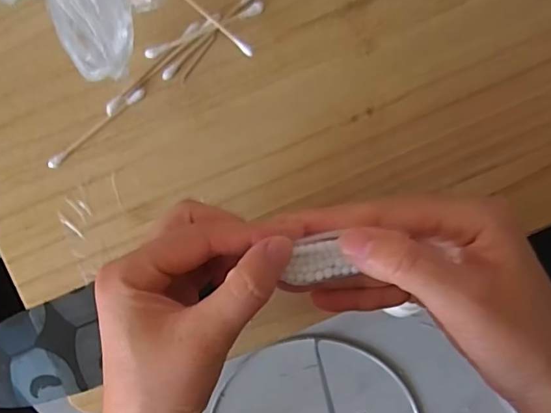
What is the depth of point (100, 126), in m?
0.301
